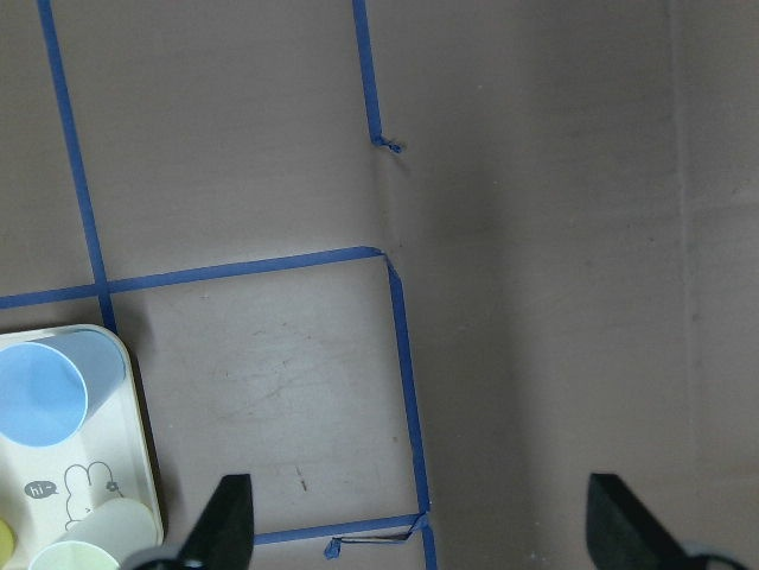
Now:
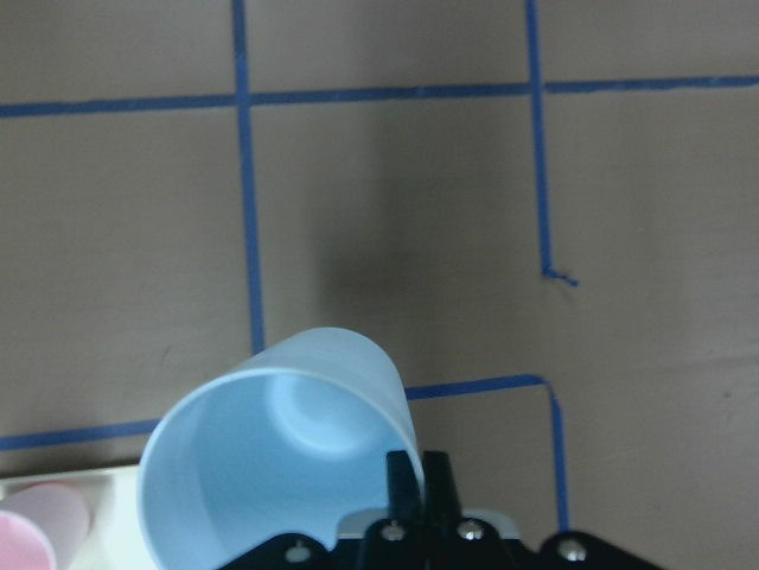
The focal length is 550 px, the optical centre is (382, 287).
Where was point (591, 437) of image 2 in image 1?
[432, 309]
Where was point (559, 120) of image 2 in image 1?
out of view
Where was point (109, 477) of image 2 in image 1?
out of view
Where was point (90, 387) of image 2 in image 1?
out of view
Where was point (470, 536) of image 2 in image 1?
on the gripper
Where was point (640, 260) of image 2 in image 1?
[487, 119]
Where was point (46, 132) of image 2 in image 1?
out of view
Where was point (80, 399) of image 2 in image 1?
out of view
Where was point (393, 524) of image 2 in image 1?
on the gripper
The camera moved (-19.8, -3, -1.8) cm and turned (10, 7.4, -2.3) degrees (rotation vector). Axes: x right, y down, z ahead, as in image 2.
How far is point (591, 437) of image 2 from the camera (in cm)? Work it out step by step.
Same point in image 1: (432, 309)
Lens distortion: small
Corrected for the turn = (432, 309) rotated by (-10, -7.4, 2.3) degrees = (358, 407)
Parallax in x = 358 - 591 = -233 px
Pixels from centre = 358 - 382 = -24 px
Depth = (focal length * move right - pixels from centre * move ahead) / parallax = (550 * (-19.8) - (-24) * (-1.8)) / (-233) = (-10890 - 43.2) / (-233) = -10933.2 / (-233) = 46.9 cm
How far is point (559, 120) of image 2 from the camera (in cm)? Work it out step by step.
Same point in image 1: out of view, so can't triangulate
Depth ~ 47.8 cm
